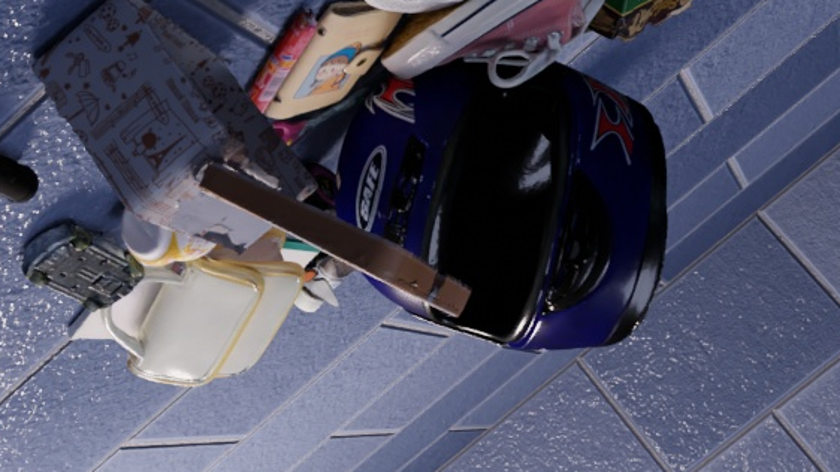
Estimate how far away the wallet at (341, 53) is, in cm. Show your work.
Edges: (360, 0), (292, 118)
Physical size ≈ 10.5 cm
Apparent size = √((360 - 292)² + (118 - 0)²) = 136 px
Focal length ≈ 1370 px
Distance = focal length × physical size / apparent size = 1370 × 10.5 / 136 = 105.8 cm
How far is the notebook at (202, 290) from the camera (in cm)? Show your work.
Edges: (73, 333), (333, 294)
Physical size ≈ 23.7 cm
Apparent size = √((333 - 73)² + (333 - 294)²) = 263 px
Distance = focal length × physical size / apparent size = 1370 × 23.7 / 263 = 123.5 cm
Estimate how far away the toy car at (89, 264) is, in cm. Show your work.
Edges: (27, 241), (133, 289)
Physical size ≈ 9.0 cm
Apparent size = √((133 - 27)² + (289 - 241)²) = 116 px
Distance = focal length × physical size / apparent size = 1370 × 9.0 / 116 = 106.3 cm
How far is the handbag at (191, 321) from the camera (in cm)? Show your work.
Edges: (101, 324), (308, 276)
Physical size ≈ 18.4 cm
Apparent size = √((308 - 101)² + (324 - 276)²) = 212 px
Distance = focal length × physical size / apparent size = 1370 × 18.4 / 212 = 118.9 cm
